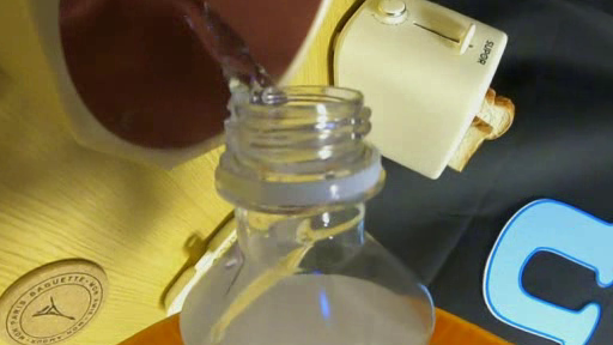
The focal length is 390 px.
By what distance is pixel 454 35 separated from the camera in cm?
33.9

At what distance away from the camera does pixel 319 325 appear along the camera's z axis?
0.278 ft

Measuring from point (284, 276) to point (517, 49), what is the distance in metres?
0.954

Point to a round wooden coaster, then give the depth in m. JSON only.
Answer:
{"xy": [52, 303], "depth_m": 0.226}

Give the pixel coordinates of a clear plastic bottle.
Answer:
(307, 327)

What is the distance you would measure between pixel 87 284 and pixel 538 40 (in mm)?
1042

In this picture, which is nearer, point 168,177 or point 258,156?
point 258,156

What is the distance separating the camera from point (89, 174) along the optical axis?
0.692ft

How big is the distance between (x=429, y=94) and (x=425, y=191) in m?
0.383

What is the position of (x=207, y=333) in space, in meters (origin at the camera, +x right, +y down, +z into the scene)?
(-0.025, 0.047, 0.090)

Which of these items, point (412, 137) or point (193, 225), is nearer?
point (193, 225)

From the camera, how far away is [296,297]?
87mm

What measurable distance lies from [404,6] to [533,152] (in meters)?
0.519

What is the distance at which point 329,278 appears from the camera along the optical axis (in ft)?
0.290

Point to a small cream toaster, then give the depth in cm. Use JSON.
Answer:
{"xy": [419, 79], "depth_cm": 34.3}

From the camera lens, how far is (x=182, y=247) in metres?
0.367

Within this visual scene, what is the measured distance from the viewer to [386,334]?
0.285ft

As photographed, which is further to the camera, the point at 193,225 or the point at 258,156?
the point at 193,225

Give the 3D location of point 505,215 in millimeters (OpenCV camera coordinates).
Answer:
(367, 98, 658)

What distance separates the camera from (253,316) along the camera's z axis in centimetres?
8.7
